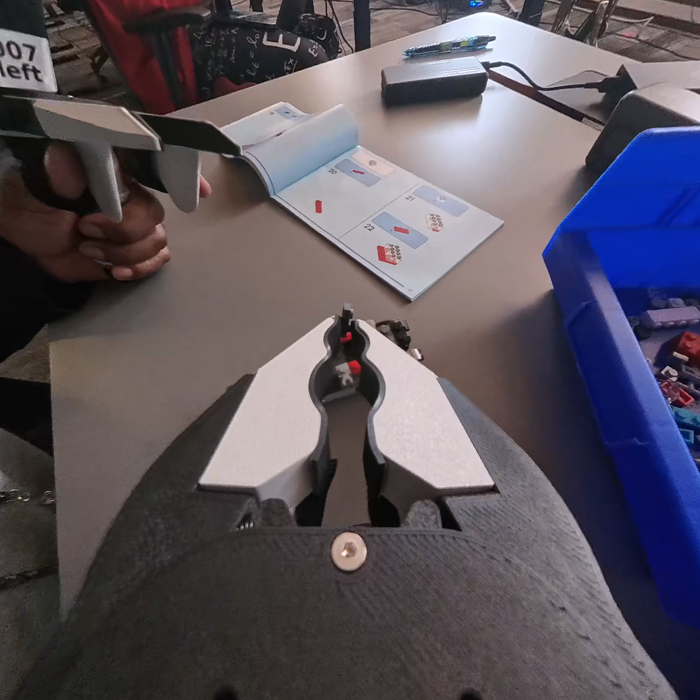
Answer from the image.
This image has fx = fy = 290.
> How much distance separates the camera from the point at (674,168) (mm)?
approximately 156 mm
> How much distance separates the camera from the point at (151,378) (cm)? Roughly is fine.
approximately 22 cm
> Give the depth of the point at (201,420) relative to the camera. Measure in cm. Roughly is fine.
approximately 8 cm
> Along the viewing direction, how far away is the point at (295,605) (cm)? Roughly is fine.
approximately 4 cm
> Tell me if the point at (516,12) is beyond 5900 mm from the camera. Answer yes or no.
no
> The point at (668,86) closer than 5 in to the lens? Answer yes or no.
no
